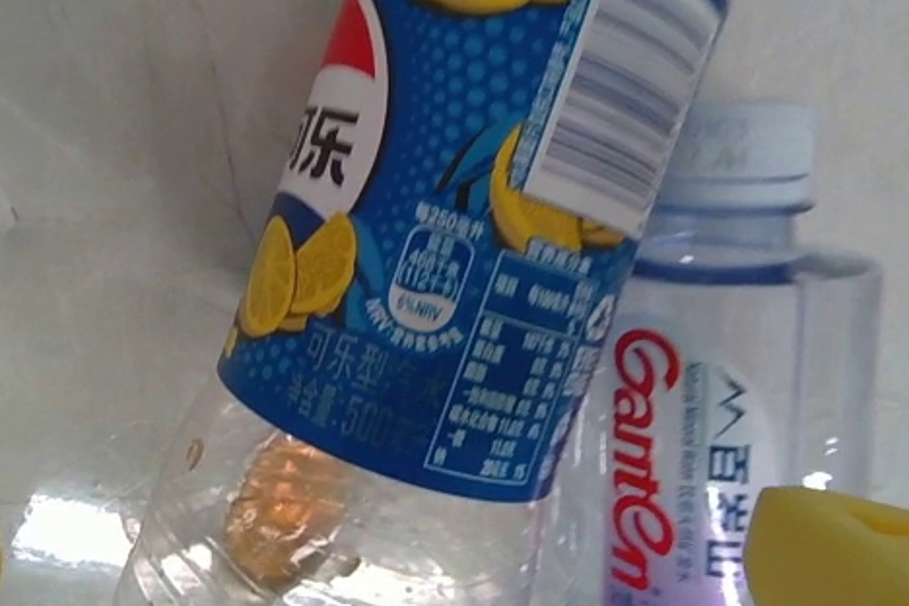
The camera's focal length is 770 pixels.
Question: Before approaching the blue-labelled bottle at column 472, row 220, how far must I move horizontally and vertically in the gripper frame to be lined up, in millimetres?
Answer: The gripper should go 13 millimetres to the right and 32 millimetres up.

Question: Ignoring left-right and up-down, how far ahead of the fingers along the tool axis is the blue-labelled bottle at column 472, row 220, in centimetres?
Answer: 2.0 centimetres more.

